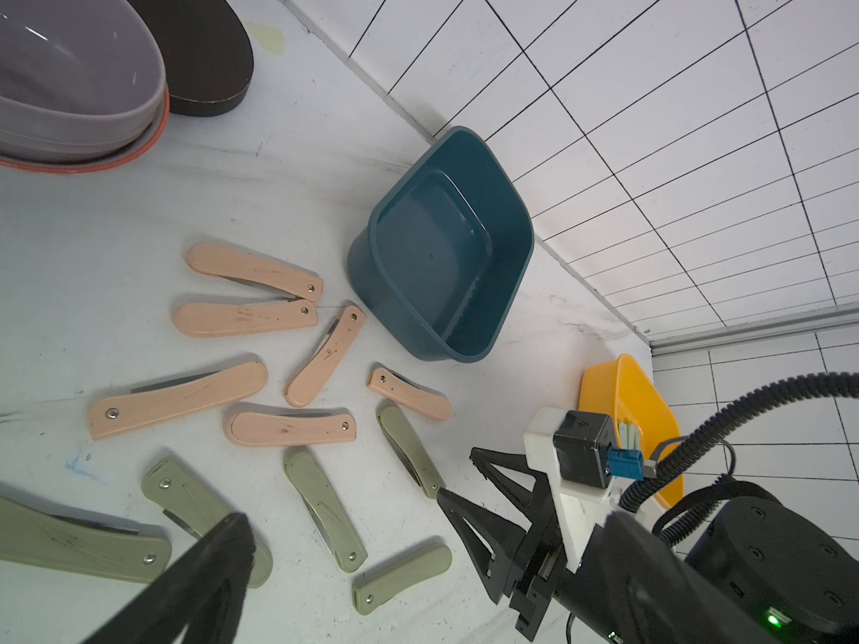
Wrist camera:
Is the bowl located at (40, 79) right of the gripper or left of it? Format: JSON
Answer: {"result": "left"}
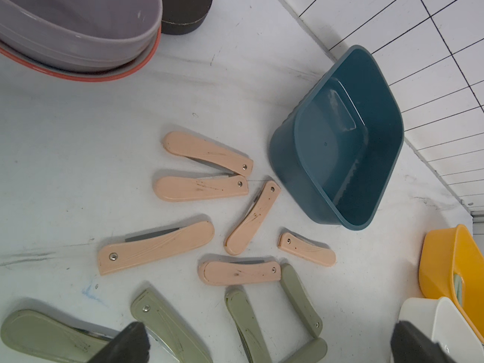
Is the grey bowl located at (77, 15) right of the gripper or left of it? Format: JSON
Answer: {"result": "left"}
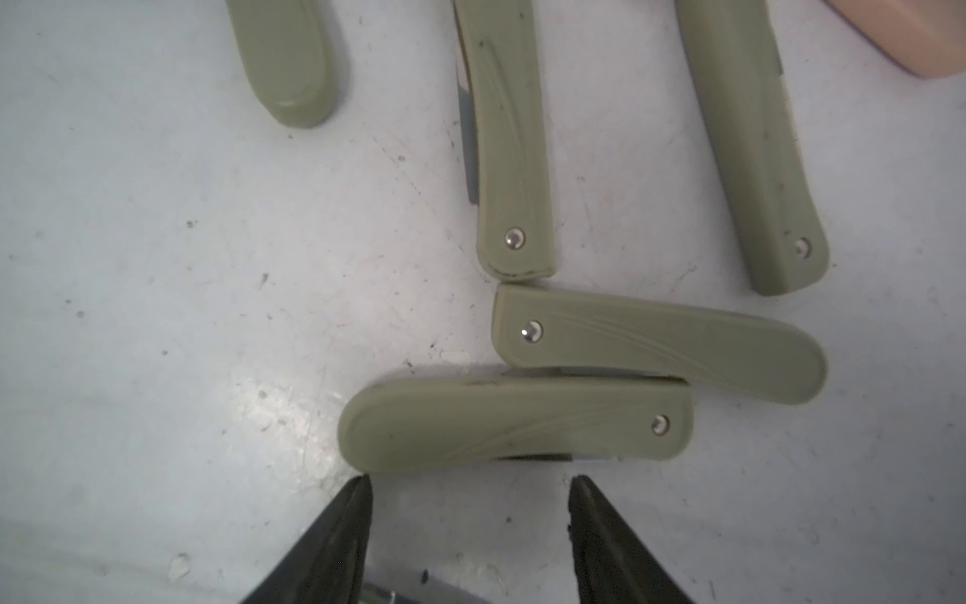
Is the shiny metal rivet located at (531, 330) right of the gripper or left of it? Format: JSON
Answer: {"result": "right"}
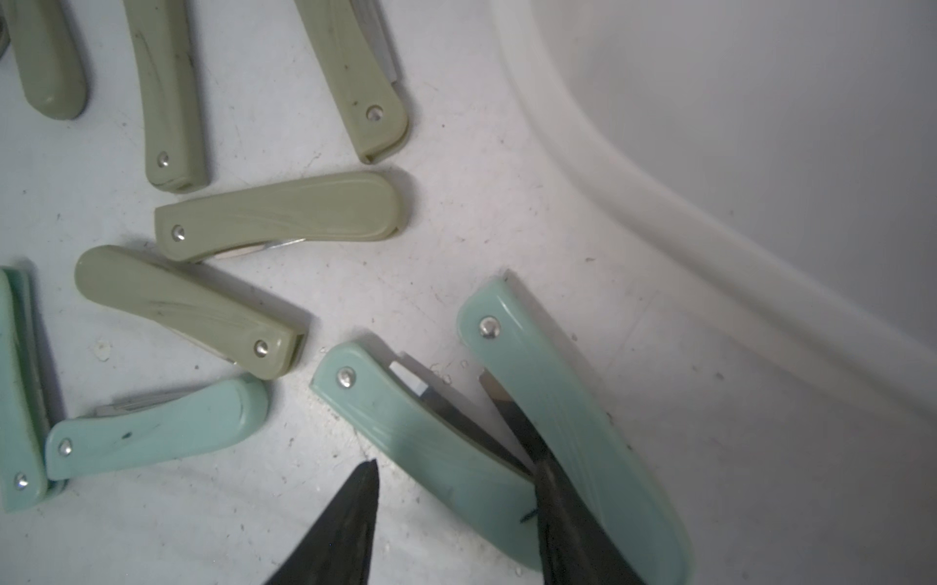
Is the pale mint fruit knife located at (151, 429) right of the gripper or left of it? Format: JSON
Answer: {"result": "left"}
